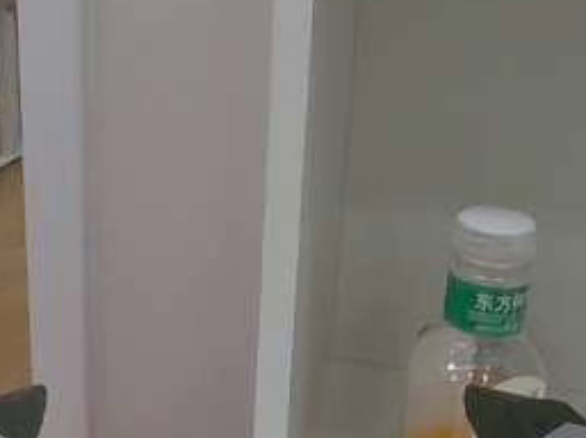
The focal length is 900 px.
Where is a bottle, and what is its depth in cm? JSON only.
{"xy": [477, 345], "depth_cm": 45.1}
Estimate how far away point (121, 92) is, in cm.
70.9
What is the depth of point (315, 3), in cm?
40.7
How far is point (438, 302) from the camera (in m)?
0.683
